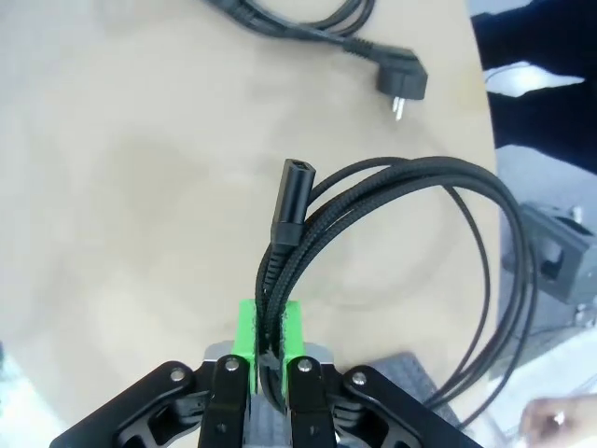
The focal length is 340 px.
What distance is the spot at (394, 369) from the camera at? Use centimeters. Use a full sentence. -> Seen from the camera, the spot at (394, 369) lies at a depth of 32 centimeters.
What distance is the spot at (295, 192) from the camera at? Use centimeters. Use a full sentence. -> Seen from the camera, the spot at (295, 192) lies at a depth of 12 centimeters.
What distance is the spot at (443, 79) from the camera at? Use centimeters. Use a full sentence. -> Seen from the camera, the spot at (443, 79) lies at a depth of 24 centimeters.
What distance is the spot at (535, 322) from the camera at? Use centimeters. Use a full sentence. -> Seen from the camera, the spot at (535, 322) lies at a depth of 152 centimeters.
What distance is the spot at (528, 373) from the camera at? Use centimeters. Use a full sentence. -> Seen from the camera, the spot at (528, 373) lies at a depth of 152 centimeters.
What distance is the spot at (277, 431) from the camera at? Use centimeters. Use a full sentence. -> Seen from the camera, the spot at (277, 431) lies at a depth of 28 centimeters.
